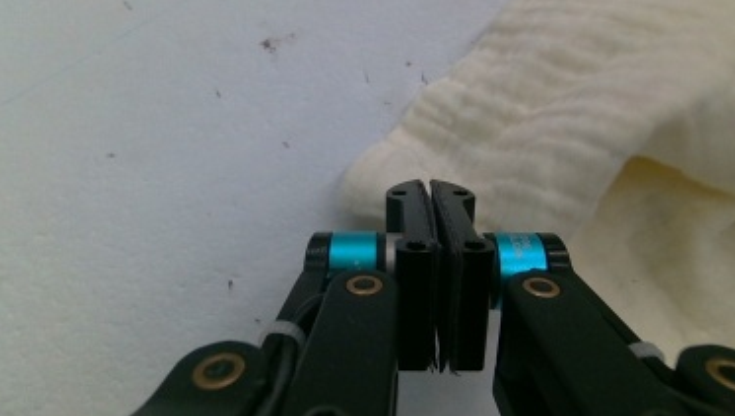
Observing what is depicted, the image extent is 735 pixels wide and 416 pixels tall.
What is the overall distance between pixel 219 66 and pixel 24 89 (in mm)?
64

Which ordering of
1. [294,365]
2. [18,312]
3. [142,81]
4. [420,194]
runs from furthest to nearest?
[142,81] → [18,312] → [420,194] → [294,365]

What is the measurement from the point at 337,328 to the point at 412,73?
0.384 feet

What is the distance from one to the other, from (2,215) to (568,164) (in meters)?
0.16

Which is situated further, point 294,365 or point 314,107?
point 314,107

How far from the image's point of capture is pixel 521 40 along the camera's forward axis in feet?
0.47

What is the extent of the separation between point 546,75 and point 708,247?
73 mm

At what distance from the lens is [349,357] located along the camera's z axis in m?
0.06

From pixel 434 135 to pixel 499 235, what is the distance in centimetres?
5.6

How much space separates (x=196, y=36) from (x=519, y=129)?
0.398 feet

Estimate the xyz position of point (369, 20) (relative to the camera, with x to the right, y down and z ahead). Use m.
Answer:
(0.001, -0.073, 0.165)

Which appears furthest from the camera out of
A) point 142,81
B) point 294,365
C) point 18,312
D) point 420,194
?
point 142,81

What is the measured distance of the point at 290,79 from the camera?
15.3 cm

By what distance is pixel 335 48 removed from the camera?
0.522ft

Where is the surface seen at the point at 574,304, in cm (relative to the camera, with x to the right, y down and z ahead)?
(3.2, 1.5, 6.5)

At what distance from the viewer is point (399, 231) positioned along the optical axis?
0.10 metres

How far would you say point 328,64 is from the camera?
0.511 ft

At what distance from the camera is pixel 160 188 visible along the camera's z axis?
13.4cm

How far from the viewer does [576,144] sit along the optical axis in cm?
9.7

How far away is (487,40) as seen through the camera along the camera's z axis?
15.8 centimetres

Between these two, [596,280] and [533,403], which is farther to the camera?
[596,280]

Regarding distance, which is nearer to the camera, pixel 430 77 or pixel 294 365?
pixel 294 365

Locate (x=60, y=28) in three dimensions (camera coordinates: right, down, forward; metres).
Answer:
(-0.113, -0.066, 0.159)
